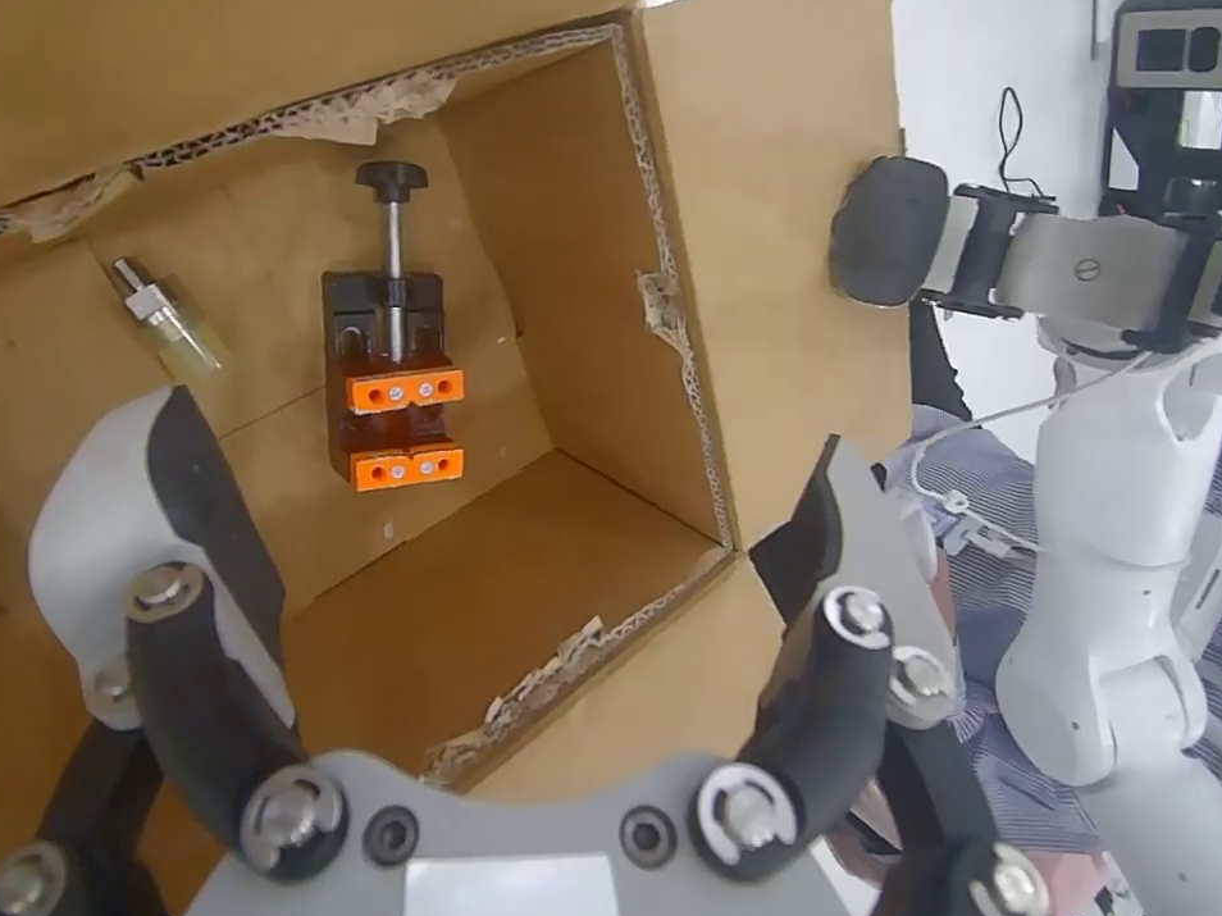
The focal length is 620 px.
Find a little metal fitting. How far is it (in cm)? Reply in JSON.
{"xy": [164, 324], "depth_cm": 26.5}
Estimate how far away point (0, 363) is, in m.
0.252
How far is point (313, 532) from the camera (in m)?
0.345
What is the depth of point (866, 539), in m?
0.098
